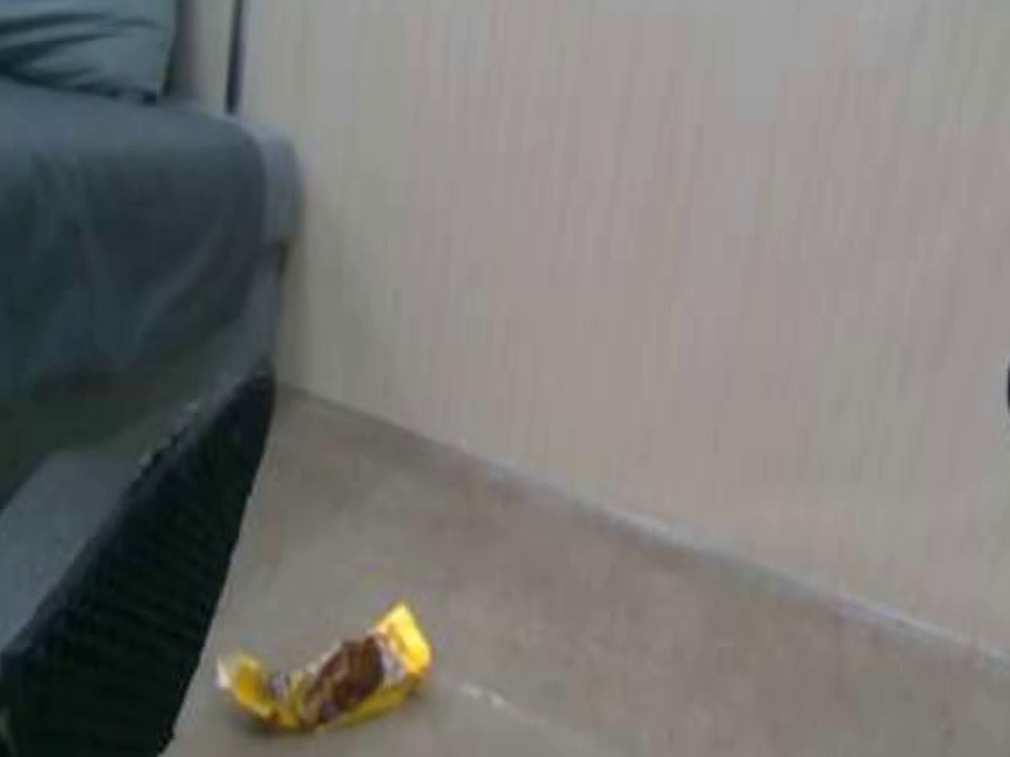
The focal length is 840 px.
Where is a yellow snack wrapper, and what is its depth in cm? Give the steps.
Position in the image: (365, 678)
Endpoints: (240, 705), (428, 648)
Span in pixels = √((428 − 240)² + (705 − 648)²) = 196 px
Real span ≈ 16.8 cm
Distance = focal length × real span ÷ span in pixels = 840 × 16.8 ÷ 196 = 72.0 cm
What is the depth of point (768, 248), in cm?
106.6
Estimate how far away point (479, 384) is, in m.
1.22
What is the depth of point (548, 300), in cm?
116.5
